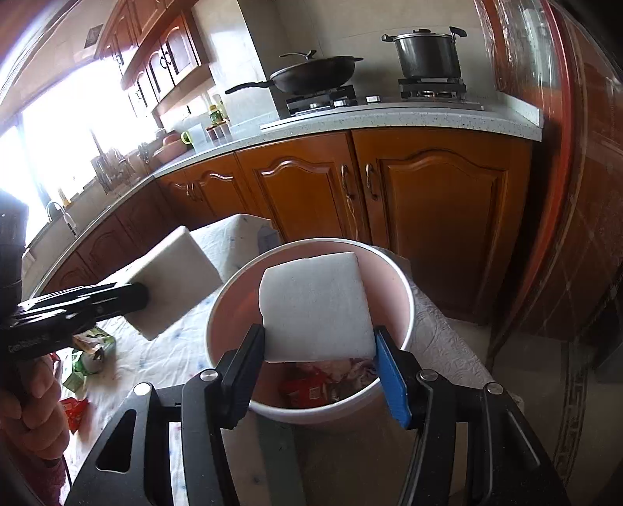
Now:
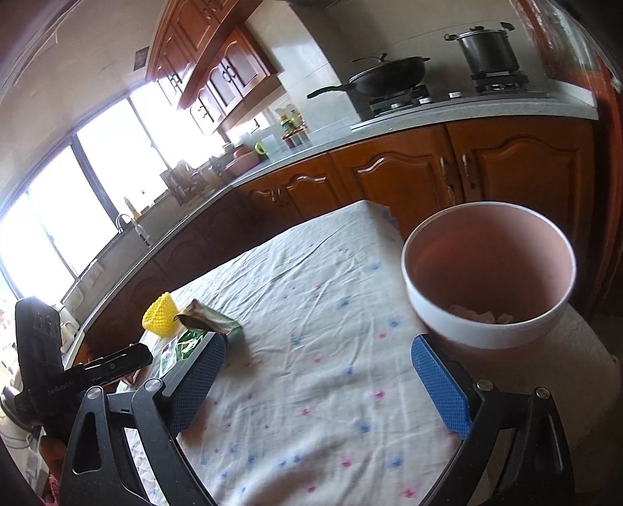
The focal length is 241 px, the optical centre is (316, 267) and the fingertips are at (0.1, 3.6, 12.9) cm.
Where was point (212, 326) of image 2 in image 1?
[83, 346]
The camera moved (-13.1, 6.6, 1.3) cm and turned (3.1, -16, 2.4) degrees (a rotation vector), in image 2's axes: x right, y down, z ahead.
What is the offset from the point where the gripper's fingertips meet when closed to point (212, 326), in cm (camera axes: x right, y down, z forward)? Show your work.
Same point in image 1: (83, 346)
Lens distortion: too large to triangulate
Estimated depth ~ 26.0 cm
Right of the camera ~ -12.3 cm
Down from the camera ~ 7.1 cm
From the fingertips = (right, down, depth) - fingertips = (-12.3, 7.1, 26.0) - (0.1, 3.6, 12.9) = (-12.4, 3.5, 13.1) cm
Between the fingers? no
